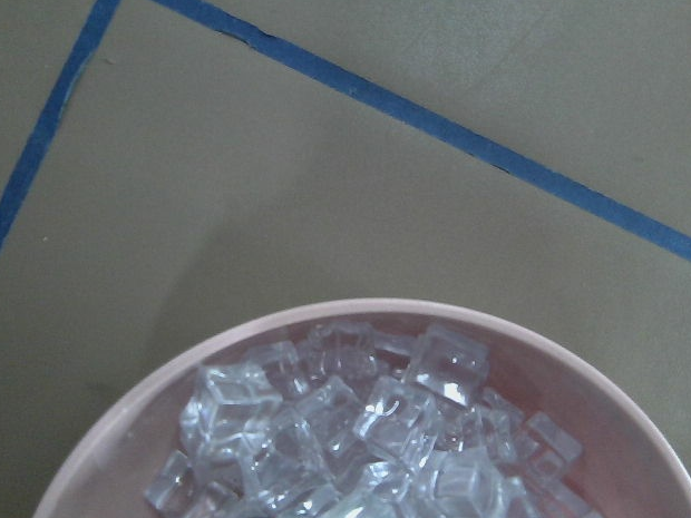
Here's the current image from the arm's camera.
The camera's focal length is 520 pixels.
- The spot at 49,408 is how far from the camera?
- Approximately 23.3 cm
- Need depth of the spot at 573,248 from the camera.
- Approximately 24.0 cm
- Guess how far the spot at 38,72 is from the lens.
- Approximately 22.9 cm
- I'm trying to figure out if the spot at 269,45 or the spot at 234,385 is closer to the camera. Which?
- The spot at 234,385
